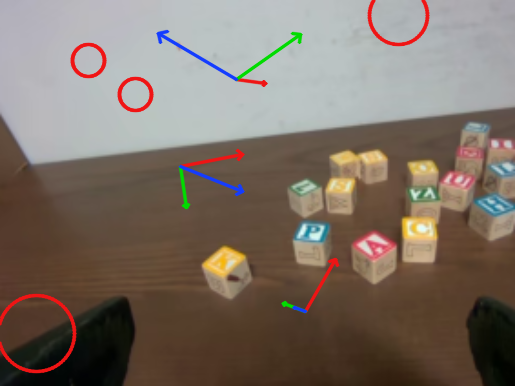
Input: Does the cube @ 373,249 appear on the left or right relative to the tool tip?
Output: right
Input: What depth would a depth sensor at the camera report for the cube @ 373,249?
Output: 0.303 m
